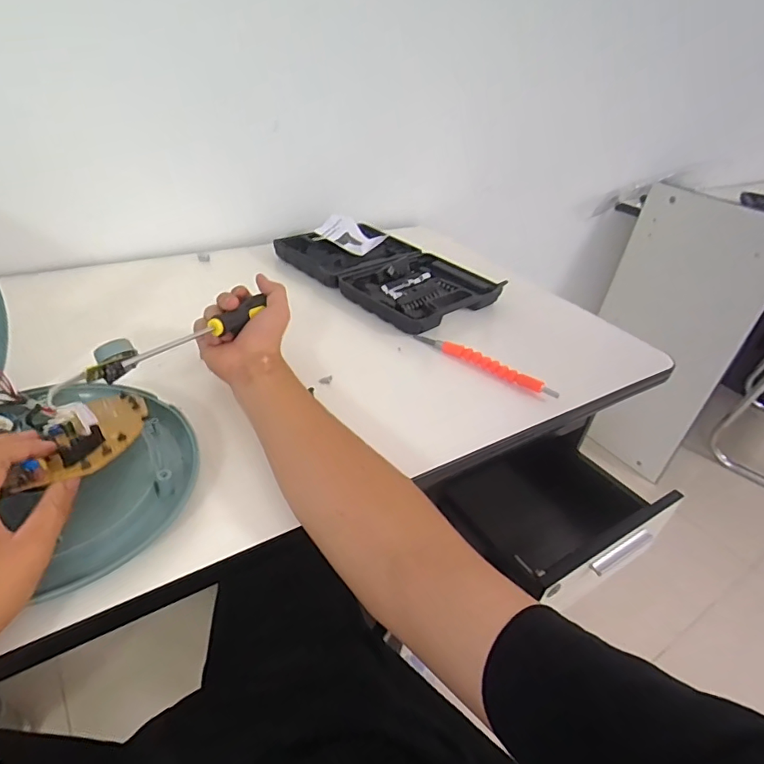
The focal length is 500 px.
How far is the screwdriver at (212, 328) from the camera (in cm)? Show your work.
Opposite edges: (89, 378), (266, 298)
Real size across the view ≈ 19.2 cm
Size in pixels = √((266 − 89)² + (378 − 298)²) = 194 px
Depth = focal length × real size ÷ size in pixels = 500 × 19.2 ÷ 194 = 49.5 cm
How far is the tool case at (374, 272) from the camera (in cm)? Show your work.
Opposite edges: (293, 236), (476, 310)
Real size across the view ≈ 32.4 cm
Size in pixels = √((476 − 293)² + (310 − 236)²) = 197 px
Depth = focal length × real size ÷ size in pixels = 500 × 32.4 ÷ 197 = 82.2 cm
